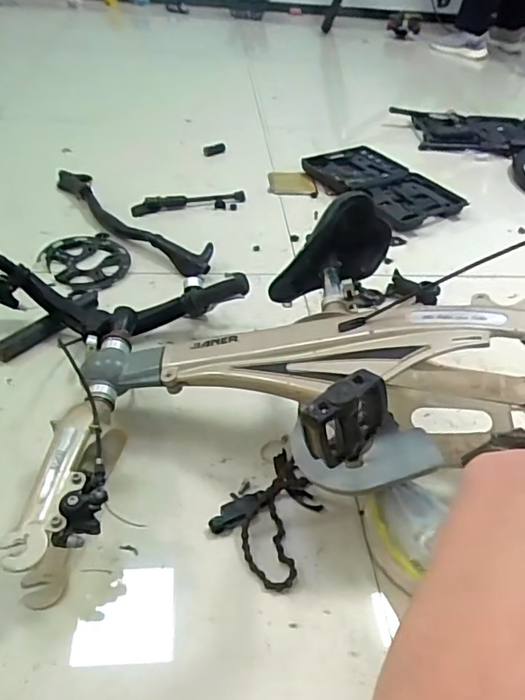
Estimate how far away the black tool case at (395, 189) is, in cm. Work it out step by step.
Edges: (302, 160), (468, 204)
True size ≈ 44.4 cm
Apparent size = sqrt((468 - 302)^2 + (204 - 160)^2) = 172 px
Focal length ≈ 550 px
Distance = focal length * true size / apparent size = 550 * 44.4 / 172 = 142.0 cm
